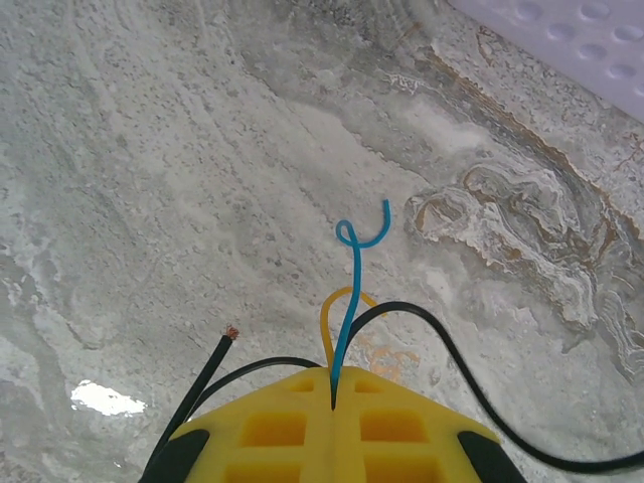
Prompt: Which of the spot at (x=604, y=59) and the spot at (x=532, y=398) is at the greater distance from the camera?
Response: the spot at (x=532, y=398)

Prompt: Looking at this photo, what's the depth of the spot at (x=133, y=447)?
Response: Close to 0.143 m.

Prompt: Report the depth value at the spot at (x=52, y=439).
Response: Around 0.138 m.

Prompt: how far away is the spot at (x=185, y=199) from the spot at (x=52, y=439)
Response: Around 0.097 m.

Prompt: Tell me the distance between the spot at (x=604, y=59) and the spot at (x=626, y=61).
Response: Somewhere around 0.007 m.

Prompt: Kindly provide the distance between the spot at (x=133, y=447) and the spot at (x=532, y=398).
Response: It's about 0.165 m.

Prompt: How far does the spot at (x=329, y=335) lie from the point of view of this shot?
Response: Looks like 0.151 m.

